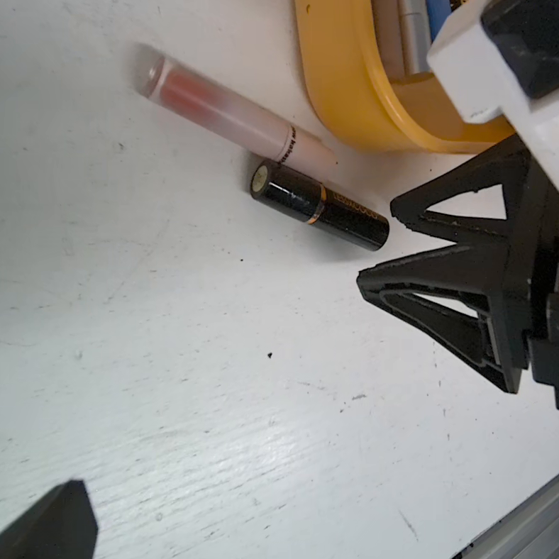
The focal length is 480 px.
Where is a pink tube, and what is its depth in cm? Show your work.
Position in the image: (179, 90)
Opposite edges: (146, 71), (334, 171)
Span in pixels = sqrt((334 - 146)**2 + (171 - 71)**2) = 213 px
Actual span ~ 9.3 cm
Depth = focal length * actual span / span in pixels = 480 * 9.3 / 213 = 21.0 cm
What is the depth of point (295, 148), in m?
0.226
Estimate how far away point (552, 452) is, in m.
0.402
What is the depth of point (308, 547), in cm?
24.1
